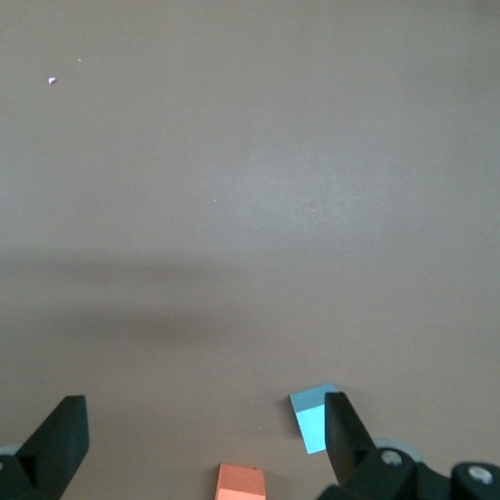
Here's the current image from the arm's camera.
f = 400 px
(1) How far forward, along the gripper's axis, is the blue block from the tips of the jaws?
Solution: 35.8 cm
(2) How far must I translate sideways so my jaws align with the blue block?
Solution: 11.3 cm right
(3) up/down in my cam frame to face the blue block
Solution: Down
